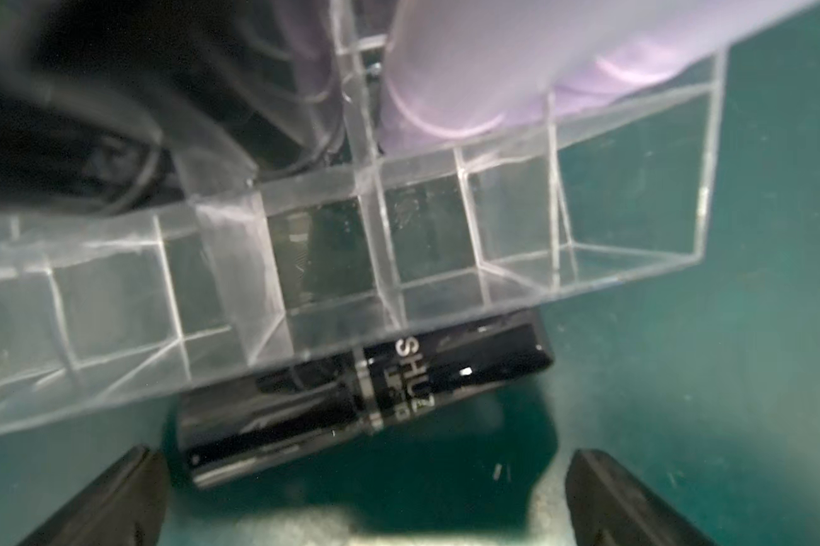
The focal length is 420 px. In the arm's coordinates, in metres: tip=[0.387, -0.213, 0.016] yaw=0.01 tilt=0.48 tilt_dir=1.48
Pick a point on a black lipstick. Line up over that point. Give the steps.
Black lipstick: pixel (358, 391)
Spot straight below the gripper: (366, 461)
Gap right in the image ~ -0.003 m
Gap up in the image ~ 0.022 m
Image right, in the arm's axes = (cos(yaw), sin(yaw)) = (cos(0.01), sin(0.01)) = (1.000, 0.010)
Image up, in the arm's axes = (-sin(yaw), cos(yaw)) = (-0.010, 1.000)
Move = gap right * image right + gap up * image up = -0.003 * (1.000, 0.010) + 0.022 * (-0.010, 1.000) = (-0.003, 0.022) m
New position = tip + move = (0.387, -0.213) + (-0.003, 0.022) = (0.384, -0.191) m
Length of the move = sqrt((-0.003)**2 + 0.022**2) = 0.022 m
Lined up to begin with (within 0.02 m)? 0.022 >= 0.02, so no
